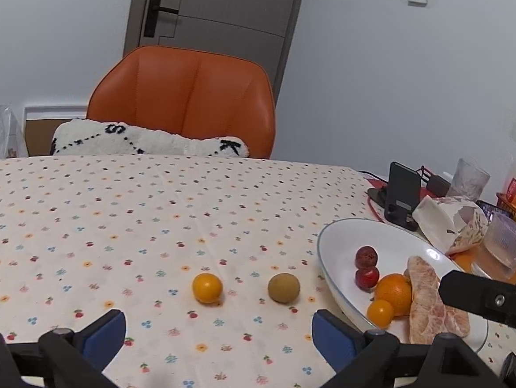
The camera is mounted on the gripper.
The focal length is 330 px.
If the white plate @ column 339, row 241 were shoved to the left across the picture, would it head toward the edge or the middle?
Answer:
The middle.
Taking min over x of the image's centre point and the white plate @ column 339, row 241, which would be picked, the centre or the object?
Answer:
The centre.
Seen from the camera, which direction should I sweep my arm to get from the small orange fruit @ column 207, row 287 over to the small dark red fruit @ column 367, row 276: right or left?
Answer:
Right.
